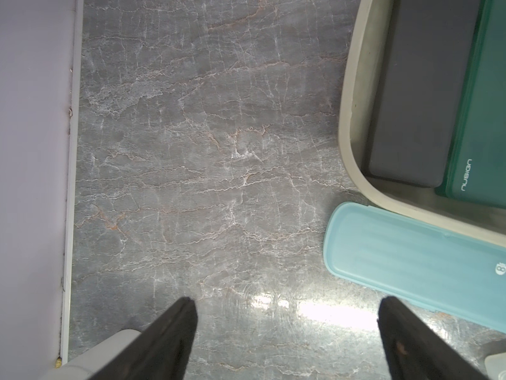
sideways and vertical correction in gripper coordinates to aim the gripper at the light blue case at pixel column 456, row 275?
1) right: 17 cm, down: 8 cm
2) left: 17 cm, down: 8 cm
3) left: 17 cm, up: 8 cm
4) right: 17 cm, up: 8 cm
1)
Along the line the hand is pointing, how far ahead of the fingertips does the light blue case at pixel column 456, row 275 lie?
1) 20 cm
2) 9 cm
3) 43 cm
2)
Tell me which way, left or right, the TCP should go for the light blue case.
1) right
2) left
1)
